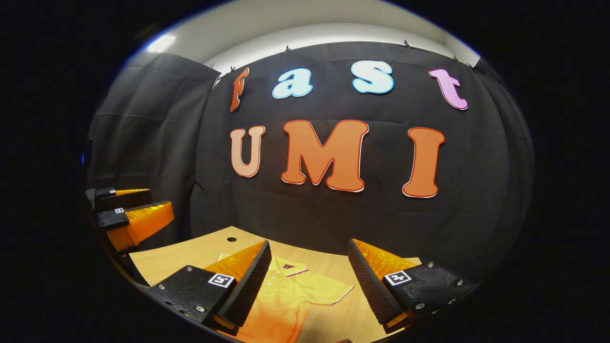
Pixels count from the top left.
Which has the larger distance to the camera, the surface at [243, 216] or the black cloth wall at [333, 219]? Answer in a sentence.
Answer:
Between the black cloth wall at [333, 219] and the surface at [243, 216], the one that lies farther from the camera is the surface at [243, 216].
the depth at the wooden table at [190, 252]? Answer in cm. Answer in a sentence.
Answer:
The wooden table at [190, 252] lies at roughly 42.8 cm from the camera.
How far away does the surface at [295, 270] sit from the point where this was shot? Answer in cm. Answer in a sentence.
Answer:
From the lens, the surface at [295, 270] is about 46.2 cm away.
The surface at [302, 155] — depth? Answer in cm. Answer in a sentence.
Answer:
From the viewpoint of this photo, the surface at [302, 155] is 62.0 cm away.
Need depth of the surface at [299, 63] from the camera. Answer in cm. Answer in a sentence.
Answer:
The depth of the surface at [299, 63] is 58.8 cm.
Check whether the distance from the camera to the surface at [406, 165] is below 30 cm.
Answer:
no
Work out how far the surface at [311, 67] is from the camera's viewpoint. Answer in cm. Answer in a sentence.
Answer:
Looking through the camera, the surface at [311, 67] is about 57.0 cm away.
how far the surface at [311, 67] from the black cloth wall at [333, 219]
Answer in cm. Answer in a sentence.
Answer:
The Euclidean distance from the surface at [311, 67] to the black cloth wall at [333, 219] measures 81.4 cm.
